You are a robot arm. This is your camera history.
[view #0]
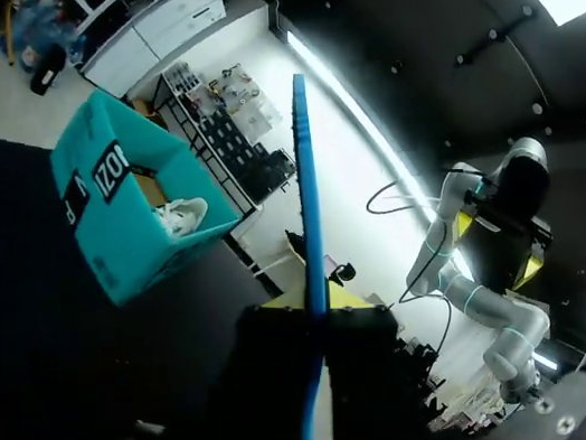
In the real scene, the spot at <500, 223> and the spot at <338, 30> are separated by 12.4 ft, point to point.
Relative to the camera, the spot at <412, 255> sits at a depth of 10.4 ft.
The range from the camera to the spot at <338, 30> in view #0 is 8.8 ft.
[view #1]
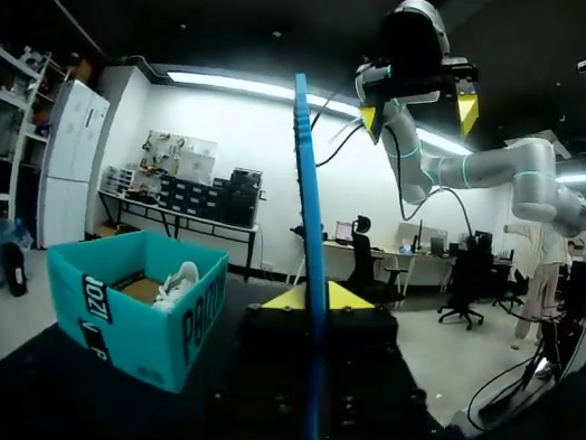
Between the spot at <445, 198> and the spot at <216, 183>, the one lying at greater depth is the spot at <445, 198>.
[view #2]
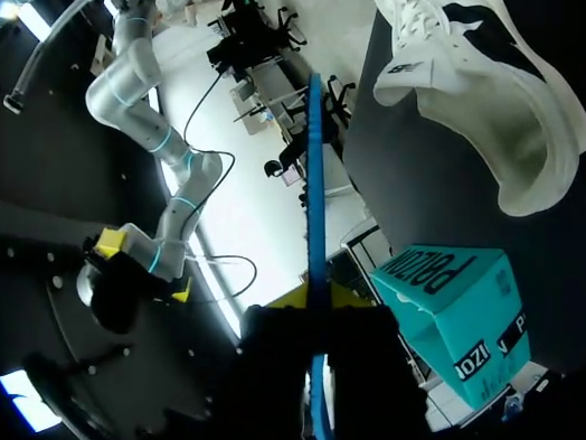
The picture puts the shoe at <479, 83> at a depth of 0.3 ft.
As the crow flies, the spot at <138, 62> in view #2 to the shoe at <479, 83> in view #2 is 1.8 ft.
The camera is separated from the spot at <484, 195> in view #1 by 10.7 ft.
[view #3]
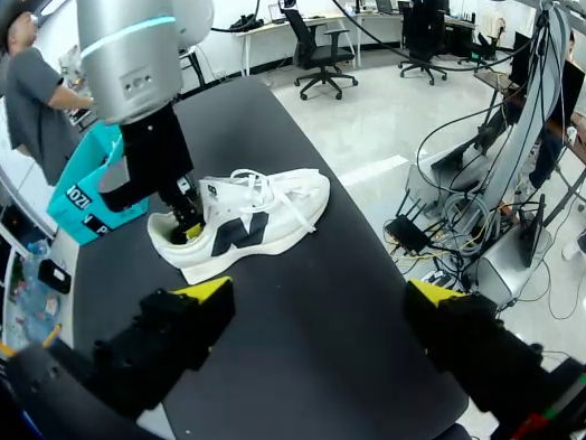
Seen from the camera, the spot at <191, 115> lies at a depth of 2.3 ft.
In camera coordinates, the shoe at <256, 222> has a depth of 1.1 ft.
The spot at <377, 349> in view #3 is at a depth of 0.8 ft.
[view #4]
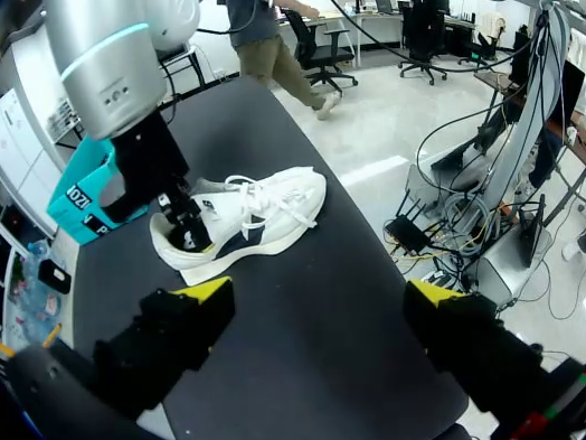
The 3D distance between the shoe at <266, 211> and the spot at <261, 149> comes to 0.8 ft.
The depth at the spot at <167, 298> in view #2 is 0.9 ft.
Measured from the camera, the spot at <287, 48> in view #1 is 9.1 ft away.
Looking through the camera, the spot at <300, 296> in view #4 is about 1.0 ft away.
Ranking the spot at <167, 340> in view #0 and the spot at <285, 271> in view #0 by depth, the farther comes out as the spot at <285, 271> in view #0.
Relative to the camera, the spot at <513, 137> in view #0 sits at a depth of 5.3 ft.
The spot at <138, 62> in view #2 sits 1.1 ft from the camera.
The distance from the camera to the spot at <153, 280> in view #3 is 1.2 ft.
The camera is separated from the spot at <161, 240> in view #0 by 0.8 ft.
